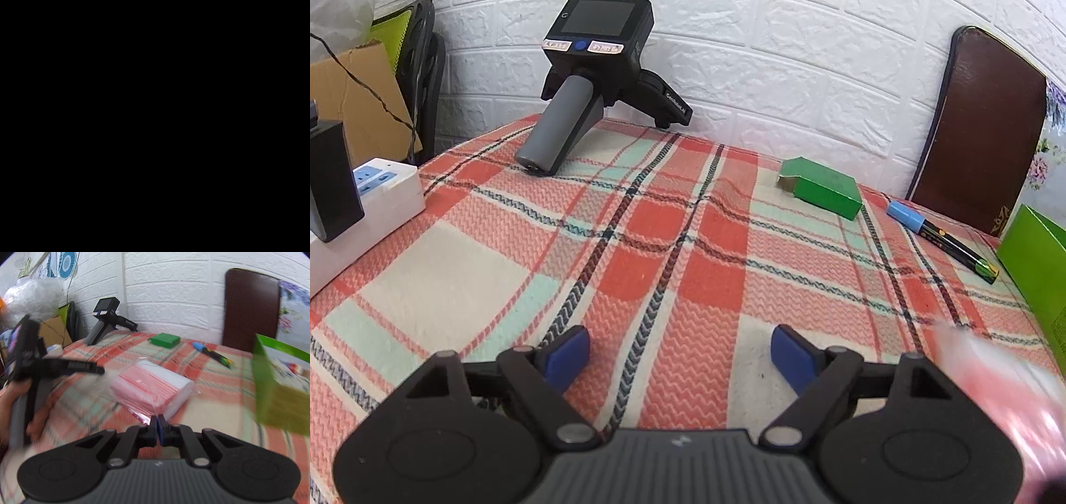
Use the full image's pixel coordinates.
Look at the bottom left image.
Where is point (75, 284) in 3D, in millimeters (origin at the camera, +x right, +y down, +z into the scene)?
(-458, -558, 541)

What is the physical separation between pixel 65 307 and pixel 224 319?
2.459 ft

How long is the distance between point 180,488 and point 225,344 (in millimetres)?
439

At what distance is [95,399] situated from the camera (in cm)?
20.5

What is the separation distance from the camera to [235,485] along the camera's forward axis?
38 millimetres

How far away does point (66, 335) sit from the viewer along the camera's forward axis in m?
0.514

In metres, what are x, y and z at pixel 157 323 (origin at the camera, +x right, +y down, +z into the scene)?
(-0.006, -0.226, 0.489)

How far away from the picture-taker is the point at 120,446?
6.9 centimetres

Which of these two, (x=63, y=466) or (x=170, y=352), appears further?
(x=170, y=352)

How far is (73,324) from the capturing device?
58.4 centimetres

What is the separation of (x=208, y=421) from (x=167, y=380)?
0.231 ft

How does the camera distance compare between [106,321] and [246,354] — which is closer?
[246,354]

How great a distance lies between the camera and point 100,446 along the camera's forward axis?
0.217 feet

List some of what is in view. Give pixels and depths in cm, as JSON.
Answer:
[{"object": "open green box", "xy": [271, 388], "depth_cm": 12.5}, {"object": "plaid cloth", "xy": [222, 391], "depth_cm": 20.9}]

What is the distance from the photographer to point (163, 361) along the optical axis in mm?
304

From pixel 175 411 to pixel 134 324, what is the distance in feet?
1.334

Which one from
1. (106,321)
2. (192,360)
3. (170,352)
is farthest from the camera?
(106,321)

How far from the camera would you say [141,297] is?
1.501ft
